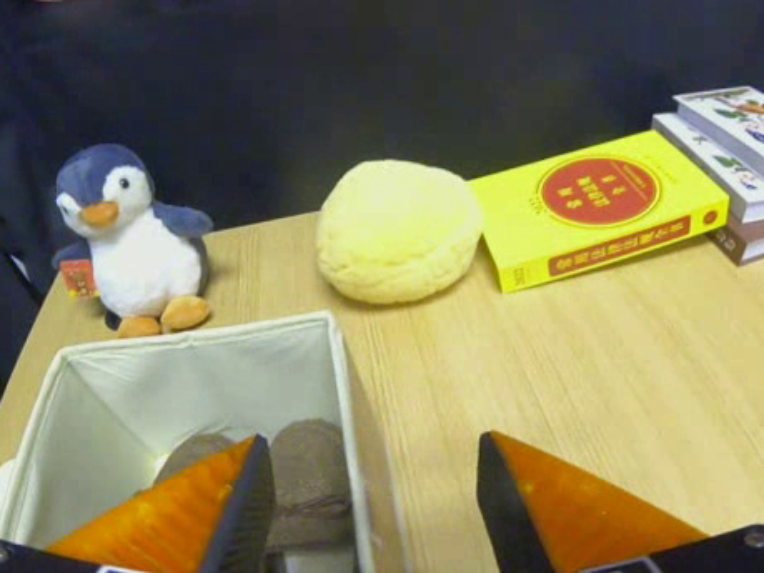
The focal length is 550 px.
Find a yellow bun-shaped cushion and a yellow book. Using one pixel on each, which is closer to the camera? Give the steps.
Yellow bun-shaped cushion: at (398, 230), depth ≈ 47.6 cm
Yellow book: at (620, 197), depth ≈ 53.8 cm
Depths: 47.6 < 53.8
Answer: yellow bun-shaped cushion
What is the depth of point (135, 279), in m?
0.502
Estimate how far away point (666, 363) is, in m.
0.413
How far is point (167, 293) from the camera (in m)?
0.515
